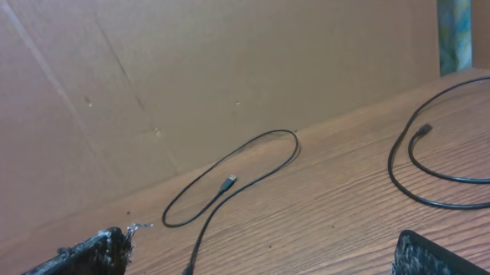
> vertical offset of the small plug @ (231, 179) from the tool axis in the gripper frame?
Down by 8.2 inches
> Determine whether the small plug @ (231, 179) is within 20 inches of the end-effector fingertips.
Yes
